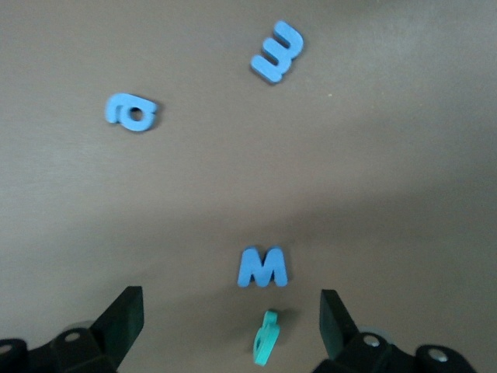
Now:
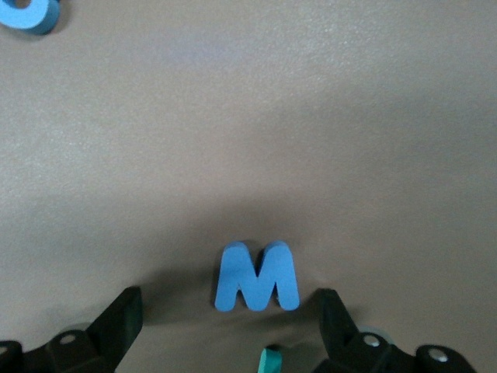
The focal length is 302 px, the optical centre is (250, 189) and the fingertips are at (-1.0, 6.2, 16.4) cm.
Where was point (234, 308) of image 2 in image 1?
[248, 285]
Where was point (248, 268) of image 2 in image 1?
[257, 261]
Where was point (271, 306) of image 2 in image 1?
[270, 284]
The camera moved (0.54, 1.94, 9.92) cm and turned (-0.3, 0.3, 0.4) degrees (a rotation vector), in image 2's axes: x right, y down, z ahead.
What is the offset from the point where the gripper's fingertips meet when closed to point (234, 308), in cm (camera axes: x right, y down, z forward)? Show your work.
In image 1: (248, 285)
Lens distortion: small
Corrected for the turn = (248, 285) rotated by (0.3, -0.3, -0.4) degrees = (247, 283)
Disparity in y = 283 - 308 = -25 px
Pixels from centre = 283 - 189 = 94 px
Depth = (focal length * move down - pixels from centre * move ahead) / disparity = (302 * 1.94 - 94 * 9.92) / (-25) = (585.88 - 932.48) / (-25) = -346.6 / (-25) = 13.9 cm
Right of the camera = (x - centre x) * depth / focal length = (234 - 250) * 13.9 / 302 = -0.7 cm
Down from the camera = (y - centre y) * depth / focal length = (308 - 189) * 13.9 / 302 = 5.5 cm
From the fingertips = (right, down, depth) - fingertips = (-0.7, 5.5, 13.9) - (-1.0, 6.2, 16.4) = (0.3, -0.7, -2.5) cm
Would closing now pinch that exact spot? maybe
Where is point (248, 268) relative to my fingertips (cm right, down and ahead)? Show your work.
In image 1: (257, 261)
Lens distortion: small
Corrected for the turn = (257, 261) rotated by (0.3, -0.3, -0.4) degrees = (256, 259)
Disparity in y = 259 - 268 = -9 px, too small to triangulate
Depth ~ 13.3 cm
Right of the camera = (x - centre x) * depth / focal length = (248 - 250) * 13.3 / 302 = -0.1 cm
Down from the camera = (y - centre y) * depth / focal length = (268 - 189) * 13.3 / 302 = 3.5 cm
From the fingertips = (right, down, depth) - fingertips = (-0.1, 3.5, 13.3) - (-1.0, 6.2, 16.4) = (0.9, -2.7, -3.1) cm
Would closing now pinch that exact spot? no
